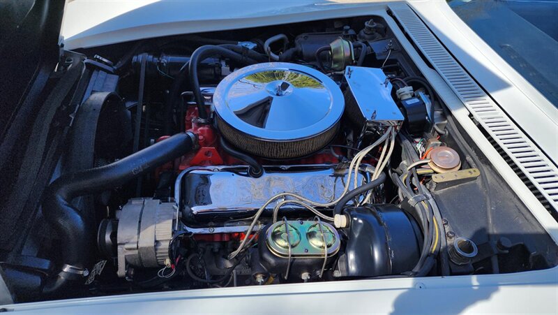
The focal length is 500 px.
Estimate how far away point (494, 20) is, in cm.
177.6
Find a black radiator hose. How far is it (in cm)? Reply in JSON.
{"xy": [97, 184], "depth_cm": 111.8}
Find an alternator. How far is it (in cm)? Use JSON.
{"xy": [140, 234], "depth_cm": 110.5}
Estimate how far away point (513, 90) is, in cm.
137.5
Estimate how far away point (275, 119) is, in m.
1.286
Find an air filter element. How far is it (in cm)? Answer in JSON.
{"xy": [277, 110], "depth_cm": 129.9}
